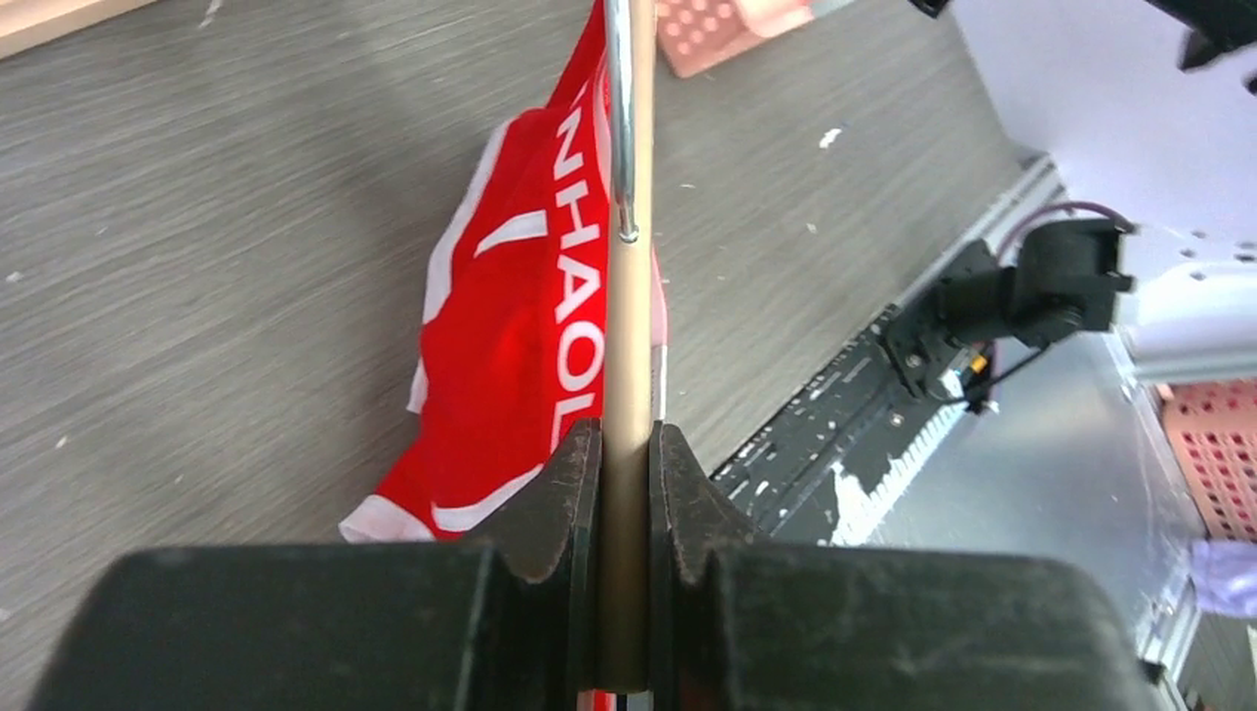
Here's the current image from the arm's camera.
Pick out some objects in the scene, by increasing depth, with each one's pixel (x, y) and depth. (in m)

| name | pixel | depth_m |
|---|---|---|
| red cloth | [512, 342] | 0.232 |
| pink plastic basket | [1211, 428] | 0.754 |

